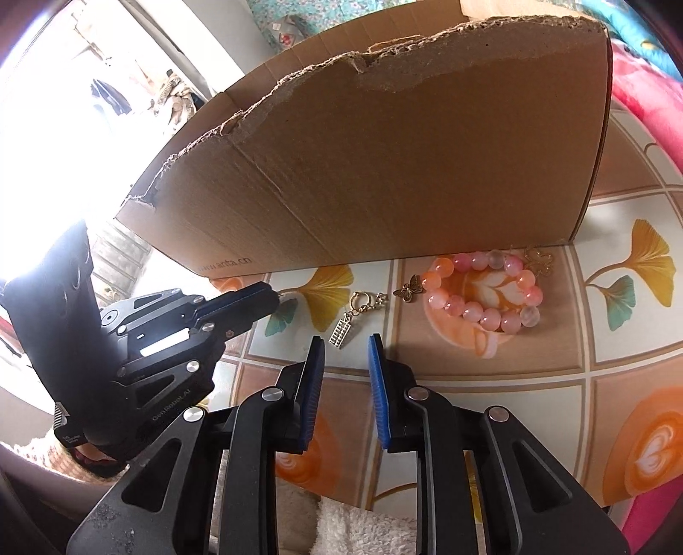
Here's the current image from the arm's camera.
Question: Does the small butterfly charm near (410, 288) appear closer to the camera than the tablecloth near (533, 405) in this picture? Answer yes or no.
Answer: no

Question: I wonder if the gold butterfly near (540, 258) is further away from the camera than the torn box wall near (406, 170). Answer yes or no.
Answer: yes

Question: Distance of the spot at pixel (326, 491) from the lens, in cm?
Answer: 10.2cm

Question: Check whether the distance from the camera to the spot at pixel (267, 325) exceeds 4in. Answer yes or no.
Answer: yes

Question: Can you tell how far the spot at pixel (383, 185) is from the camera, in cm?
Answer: 9.4cm

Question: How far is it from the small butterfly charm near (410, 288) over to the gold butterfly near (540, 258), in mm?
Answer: 72mm

